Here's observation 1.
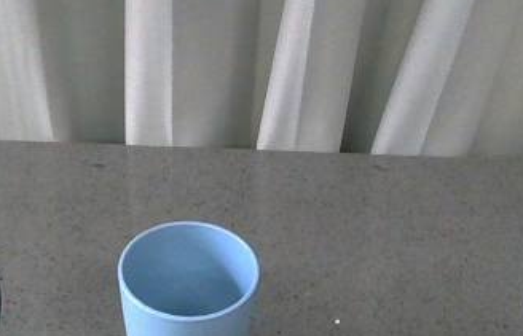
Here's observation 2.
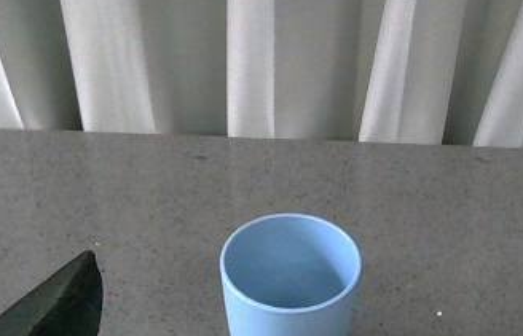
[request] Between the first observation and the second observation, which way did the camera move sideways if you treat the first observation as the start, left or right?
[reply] Left
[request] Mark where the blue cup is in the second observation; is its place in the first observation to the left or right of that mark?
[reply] Left
